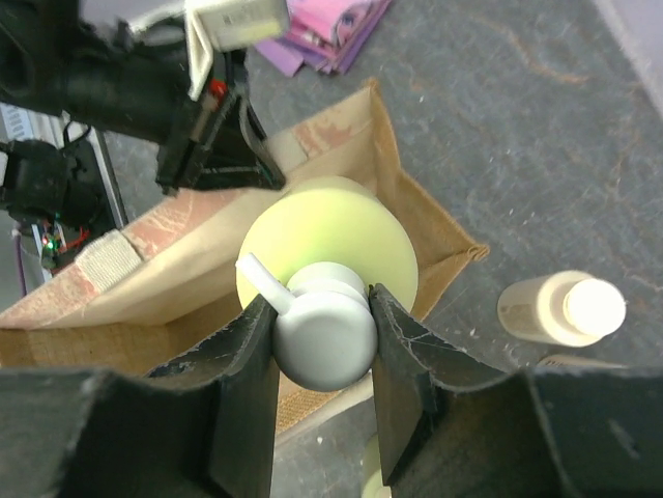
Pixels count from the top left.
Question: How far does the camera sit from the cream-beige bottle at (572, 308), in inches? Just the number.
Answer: 13.2

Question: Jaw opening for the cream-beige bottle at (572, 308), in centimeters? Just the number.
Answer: 6.6

